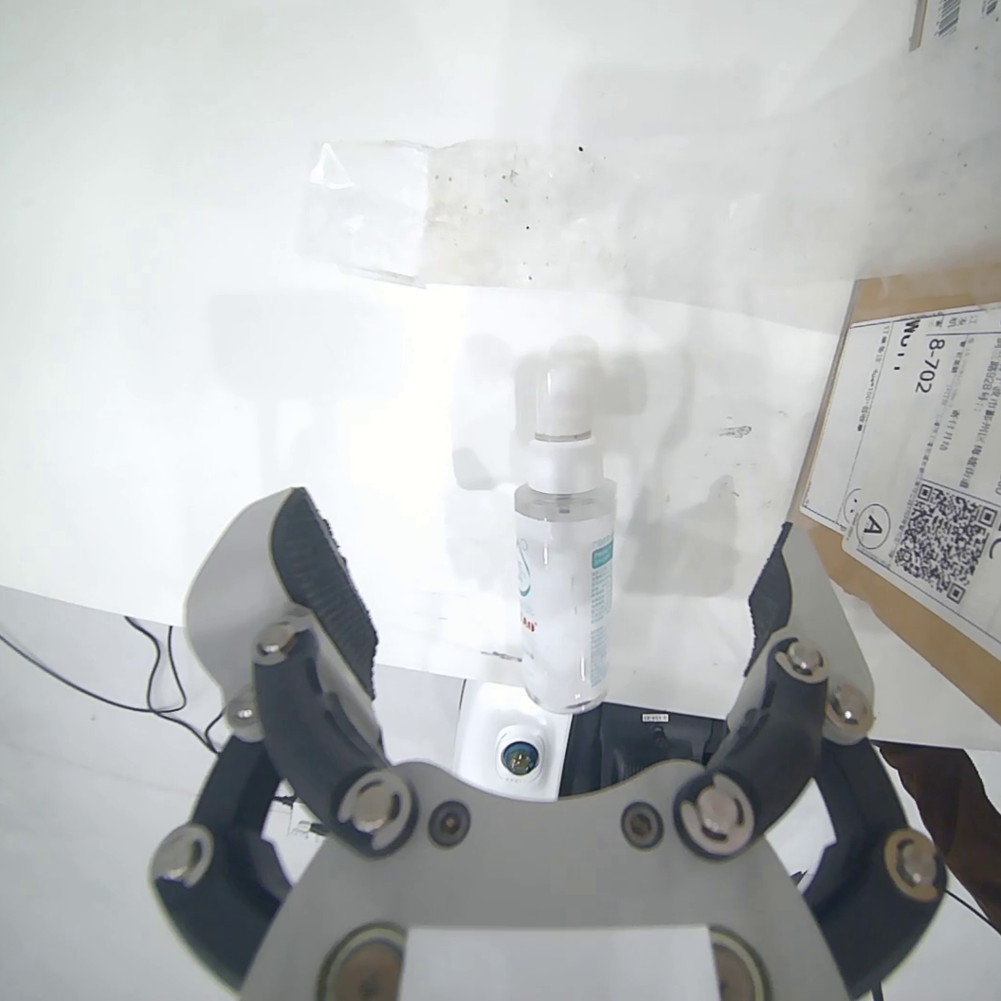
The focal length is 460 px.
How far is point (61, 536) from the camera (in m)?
0.203
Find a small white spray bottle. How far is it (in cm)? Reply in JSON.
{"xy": [568, 501], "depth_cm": 16.8}
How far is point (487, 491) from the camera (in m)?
0.197
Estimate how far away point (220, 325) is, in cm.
17.3
